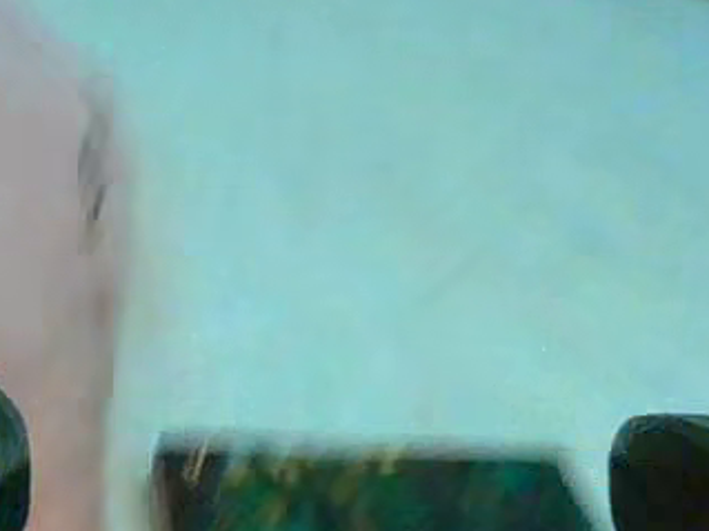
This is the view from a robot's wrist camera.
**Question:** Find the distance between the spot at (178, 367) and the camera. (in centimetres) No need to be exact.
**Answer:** Depth: 32 cm.

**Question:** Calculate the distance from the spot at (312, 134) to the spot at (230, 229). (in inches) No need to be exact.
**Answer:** I get 5 in.

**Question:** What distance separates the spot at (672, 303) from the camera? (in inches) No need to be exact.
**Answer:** Its depth is about 19 in.

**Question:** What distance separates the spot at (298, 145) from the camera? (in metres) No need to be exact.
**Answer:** Somewhere near 0.53 m.

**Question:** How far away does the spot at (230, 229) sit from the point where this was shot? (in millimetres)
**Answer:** It's 427 mm away.

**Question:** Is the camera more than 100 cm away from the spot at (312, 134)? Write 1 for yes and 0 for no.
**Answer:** 0

